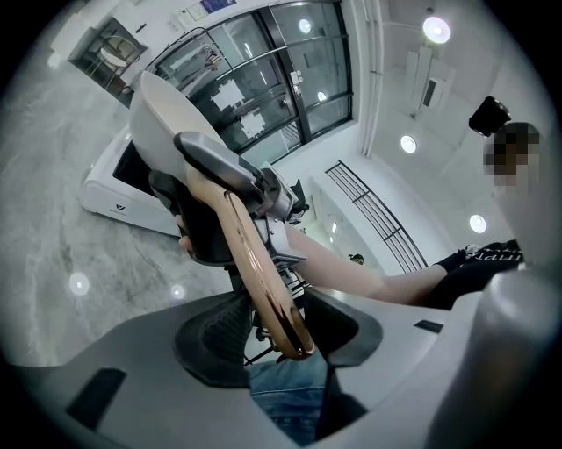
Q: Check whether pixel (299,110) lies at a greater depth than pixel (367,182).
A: no
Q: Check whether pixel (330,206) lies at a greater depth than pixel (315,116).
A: yes
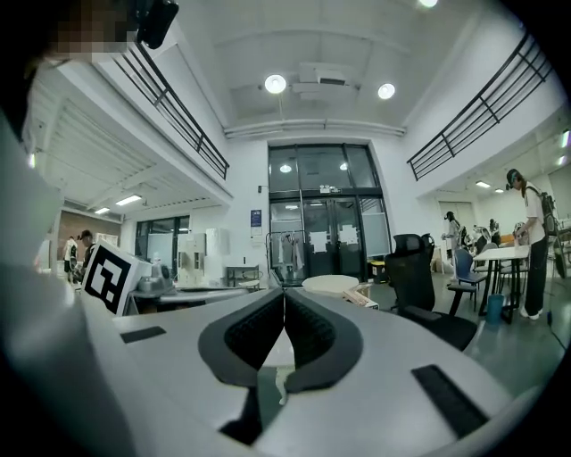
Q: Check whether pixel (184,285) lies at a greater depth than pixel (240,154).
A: no
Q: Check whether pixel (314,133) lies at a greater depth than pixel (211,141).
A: yes
